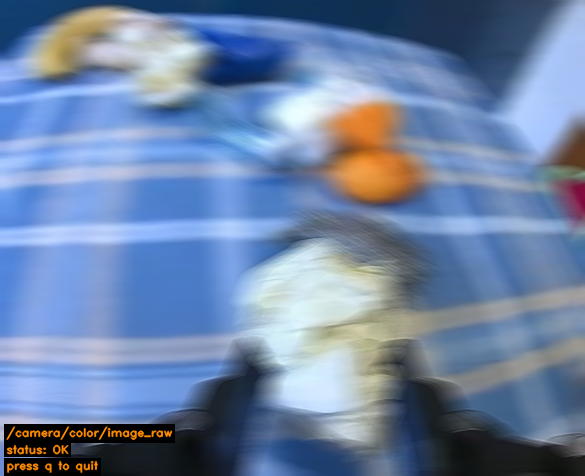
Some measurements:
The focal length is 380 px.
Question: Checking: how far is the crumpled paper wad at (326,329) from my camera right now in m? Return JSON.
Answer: {"answer_m": 0.098}

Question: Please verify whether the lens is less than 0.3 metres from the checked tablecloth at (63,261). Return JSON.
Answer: {"answer": true}

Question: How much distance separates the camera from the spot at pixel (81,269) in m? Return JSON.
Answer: {"answer_m": 0.171}

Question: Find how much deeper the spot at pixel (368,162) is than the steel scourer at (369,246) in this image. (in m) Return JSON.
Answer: {"answer_m": 0.055}

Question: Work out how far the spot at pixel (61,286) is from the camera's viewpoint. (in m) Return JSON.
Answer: {"answer_m": 0.163}

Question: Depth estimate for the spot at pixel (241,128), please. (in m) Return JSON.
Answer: {"answer_m": 0.242}

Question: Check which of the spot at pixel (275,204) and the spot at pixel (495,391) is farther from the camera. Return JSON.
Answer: {"answer": "spot at pixel (275,204)"}

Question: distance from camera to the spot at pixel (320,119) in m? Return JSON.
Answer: {"answer_m": 0.215}

